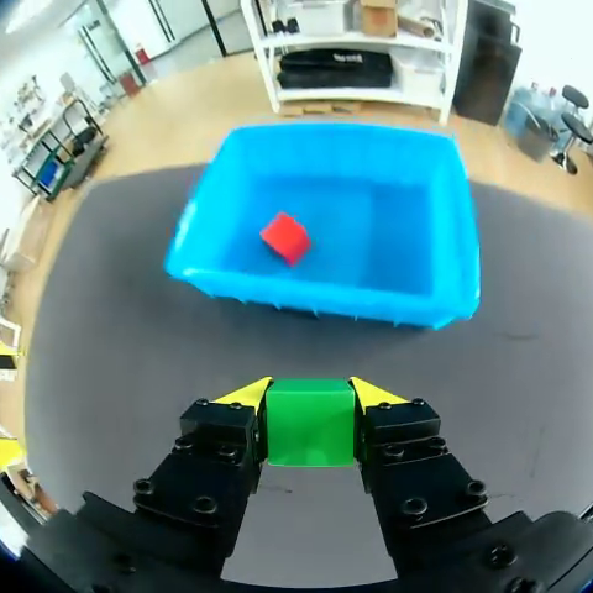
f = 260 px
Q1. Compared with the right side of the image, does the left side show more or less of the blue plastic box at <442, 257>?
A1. Less.

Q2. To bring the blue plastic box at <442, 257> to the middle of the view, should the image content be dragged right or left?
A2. Left.

